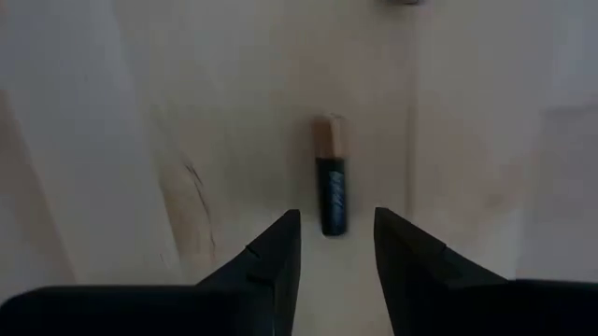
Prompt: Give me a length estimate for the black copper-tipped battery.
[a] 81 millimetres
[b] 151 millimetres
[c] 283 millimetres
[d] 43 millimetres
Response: d

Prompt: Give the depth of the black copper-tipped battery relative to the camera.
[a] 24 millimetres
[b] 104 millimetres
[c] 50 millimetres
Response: b

